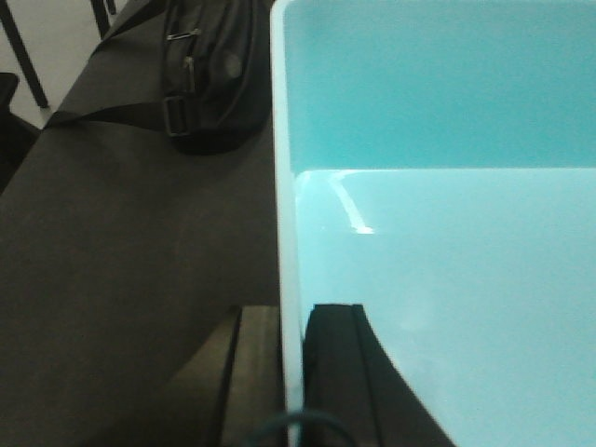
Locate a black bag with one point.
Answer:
[210,71]

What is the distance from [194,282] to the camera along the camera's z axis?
46.5 cm

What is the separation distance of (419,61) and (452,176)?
64 mm

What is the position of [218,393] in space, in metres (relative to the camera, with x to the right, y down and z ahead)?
(-0.011, 0.030, 0.074)

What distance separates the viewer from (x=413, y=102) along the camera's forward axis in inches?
7.79

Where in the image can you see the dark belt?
(138,115)

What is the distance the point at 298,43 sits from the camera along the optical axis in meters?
0.166

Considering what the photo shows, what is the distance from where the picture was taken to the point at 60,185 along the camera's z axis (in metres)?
0.567

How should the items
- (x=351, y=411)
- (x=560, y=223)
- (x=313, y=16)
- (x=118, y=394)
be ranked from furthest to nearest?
(x=118, y=394) > (x=560, y=223) > (x=313, y=16) > (x=351, y=411)

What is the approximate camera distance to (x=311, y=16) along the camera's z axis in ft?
0.534

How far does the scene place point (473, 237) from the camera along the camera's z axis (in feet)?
0.677

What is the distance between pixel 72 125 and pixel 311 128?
55.2cm

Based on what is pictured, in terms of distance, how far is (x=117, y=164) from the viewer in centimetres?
59.2

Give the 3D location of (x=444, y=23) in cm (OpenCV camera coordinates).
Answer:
(5.7, -6.7, 17.2)

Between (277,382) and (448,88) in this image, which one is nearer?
(277,382)

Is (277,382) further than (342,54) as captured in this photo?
No

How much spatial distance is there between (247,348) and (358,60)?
129mm

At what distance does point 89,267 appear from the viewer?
480 mm

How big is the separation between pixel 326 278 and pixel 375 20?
0.336ft
